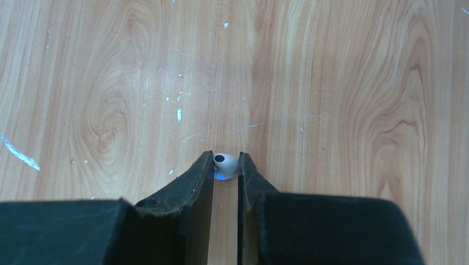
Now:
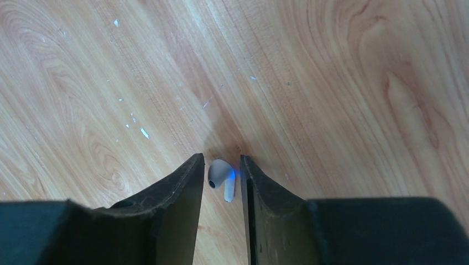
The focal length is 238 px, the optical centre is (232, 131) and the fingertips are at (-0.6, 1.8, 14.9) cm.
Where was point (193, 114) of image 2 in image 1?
[237, 126]
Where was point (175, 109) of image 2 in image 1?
[224, 113]
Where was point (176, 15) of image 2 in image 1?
[275, 52]
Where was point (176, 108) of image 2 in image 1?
[226, 113]
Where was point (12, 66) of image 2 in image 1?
out of view
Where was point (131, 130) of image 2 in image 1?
[167, 105]
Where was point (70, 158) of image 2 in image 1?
[70, 89]
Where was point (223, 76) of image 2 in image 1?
[281, 113]
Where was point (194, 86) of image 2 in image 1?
[254, 107]
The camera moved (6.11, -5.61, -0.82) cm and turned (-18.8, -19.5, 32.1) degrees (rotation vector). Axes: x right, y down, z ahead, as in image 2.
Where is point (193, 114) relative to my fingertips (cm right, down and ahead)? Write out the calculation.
Match in image 1: (237, 126)
Lens distortion: small
Corrected for the turn = (237, 126) rotated by (18.8, 19.5, -32.1) degrees = (294, 18)
Parallax in x = 294 − 193 = 101 px
Pixels from centre = 294 − 232 = 62 px
Depth = (focal length × move right − pixels from centre × move ahead) / parallax = (238 × 6.11 − 62 × (-0.82)) / 101 = (1454.18 − (-50.84)) / 101 = 1505.02 / 101 = 14.9 cm
Right of the camera = (x − centre x) × depth / focal length = (193 − 232) × 14.9 / 238 = -2.4 cm
Down from the camera = (y − centre y) × depth / focal length = (114 − 131) × 14.9 / 238 = -1.1 cm
Offset = (right, down, depth) − fingertips = (-2.4, -1.1, 14.9) − (-0.6, 1.8, 14.9) = (-1.8, -2.9, 0.0) cm
Would the fingertips close on that exact spot? no
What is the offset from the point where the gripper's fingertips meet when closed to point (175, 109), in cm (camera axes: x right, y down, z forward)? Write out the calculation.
Match in image 1: (224, 113)
Lens distortion: small
Corrected for the turn = (224, 113) rotated by (18.8, 19.5, -32.1) degrees = (273, 15)
Parallax in x = 273 − 175 = 98 px
Pixels from centre = 273 − 232 = 41 px
Depth = (focal length × move right − pixels from centre × move ahead) / parallax = (238 × 6.11 − 41 × (-0.82)) / 98 = (1454.18 − (-33.62)) / 98 = 1487.8 / 98 = 15.2 cm
Right of the camera = (x − centre x) × depth / focal length = (175 − 232) × 15.2 / 238 = -3.6 cm
Down from the camera = (y − centre y) × depth / focal length = (109 − 131) × 15.2 / 238 = -1.4 cm
Offset = (right, down, depth) − fingertips = (-3.6, -1.4, 15.2) − (-0.6, 1.8, 14.9) = (-3.0, -3.2, 0.3) cm
Would the fingertips close on that exact spot? no
